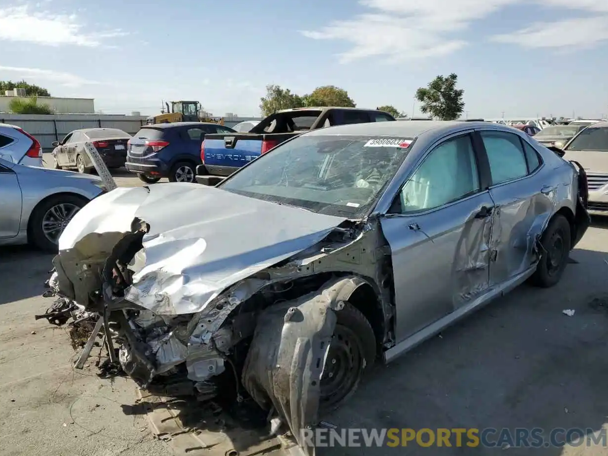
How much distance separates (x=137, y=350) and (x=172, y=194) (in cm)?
151

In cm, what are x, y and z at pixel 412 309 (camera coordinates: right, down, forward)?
(73, 55, 330)

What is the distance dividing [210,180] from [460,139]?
3.03 meters

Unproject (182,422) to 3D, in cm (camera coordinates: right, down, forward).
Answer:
(-71, 114, 288)

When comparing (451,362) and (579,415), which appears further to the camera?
(451,362)

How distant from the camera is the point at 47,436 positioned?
2.87 metres

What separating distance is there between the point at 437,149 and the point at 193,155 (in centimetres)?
988

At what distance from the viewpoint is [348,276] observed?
116 inches

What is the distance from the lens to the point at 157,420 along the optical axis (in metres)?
2.93

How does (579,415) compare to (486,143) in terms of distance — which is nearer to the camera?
(579,415)

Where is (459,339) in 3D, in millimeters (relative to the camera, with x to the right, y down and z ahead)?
(1295, 928, 4066)

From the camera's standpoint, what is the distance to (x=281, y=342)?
2.52 metres

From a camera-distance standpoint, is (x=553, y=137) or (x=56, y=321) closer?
(x=56, y=321)

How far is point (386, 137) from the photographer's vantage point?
12.6ft

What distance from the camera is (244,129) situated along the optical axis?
66.6 ft

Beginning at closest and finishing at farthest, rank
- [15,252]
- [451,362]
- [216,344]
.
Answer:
[216,344]
[451,362]
[15,252]

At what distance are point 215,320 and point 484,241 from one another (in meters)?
2.37

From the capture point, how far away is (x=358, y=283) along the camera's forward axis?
113 inches

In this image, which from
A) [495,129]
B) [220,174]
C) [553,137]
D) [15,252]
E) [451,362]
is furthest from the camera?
[553,137]

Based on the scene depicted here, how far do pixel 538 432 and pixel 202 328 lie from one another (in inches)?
81.8

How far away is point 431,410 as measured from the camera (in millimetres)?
3099

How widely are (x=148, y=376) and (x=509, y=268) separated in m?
3.17

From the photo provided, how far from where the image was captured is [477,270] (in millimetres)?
3871
